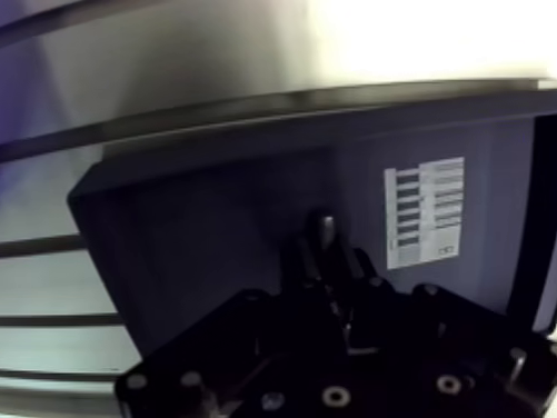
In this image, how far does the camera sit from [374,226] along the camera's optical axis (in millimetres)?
179

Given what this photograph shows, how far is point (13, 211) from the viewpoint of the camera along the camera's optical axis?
175 millimetres

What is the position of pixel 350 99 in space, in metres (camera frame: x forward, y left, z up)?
(0.163, -0.029, 0.043)

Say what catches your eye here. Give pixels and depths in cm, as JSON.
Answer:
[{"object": "black tray", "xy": [178, 234], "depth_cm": 17.5}, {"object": "white printed label", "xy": [426, 211], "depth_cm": 17.7}]

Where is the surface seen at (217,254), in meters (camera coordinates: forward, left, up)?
(0.181, 0.026, -0.019)

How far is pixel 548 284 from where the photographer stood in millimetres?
174

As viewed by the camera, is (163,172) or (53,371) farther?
(53,371)

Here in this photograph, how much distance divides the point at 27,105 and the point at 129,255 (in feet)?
0.256

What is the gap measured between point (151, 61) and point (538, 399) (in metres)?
0.169

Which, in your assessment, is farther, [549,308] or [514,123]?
[549,308]

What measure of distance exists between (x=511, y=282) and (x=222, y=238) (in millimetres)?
152

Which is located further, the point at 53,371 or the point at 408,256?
the point at 53,371

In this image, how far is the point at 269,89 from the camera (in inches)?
6.14

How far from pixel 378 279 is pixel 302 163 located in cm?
5.3

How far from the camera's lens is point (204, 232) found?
0.175m

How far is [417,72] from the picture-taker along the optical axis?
15.5 cm

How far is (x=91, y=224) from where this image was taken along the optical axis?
14.9cm

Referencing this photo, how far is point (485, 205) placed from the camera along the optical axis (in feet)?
0.579
